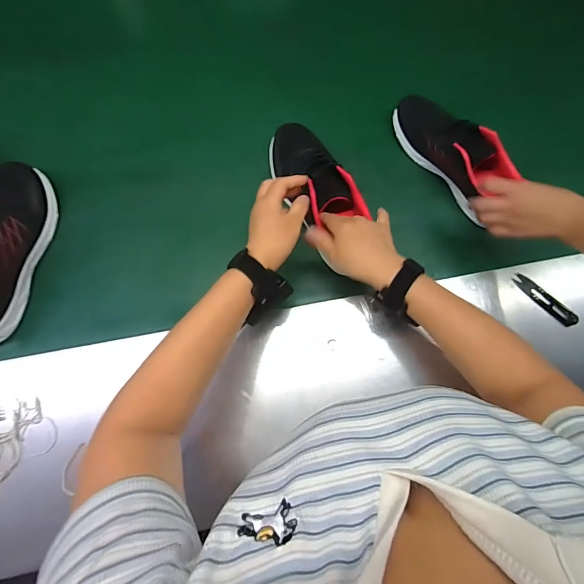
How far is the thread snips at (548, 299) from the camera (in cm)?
54.8
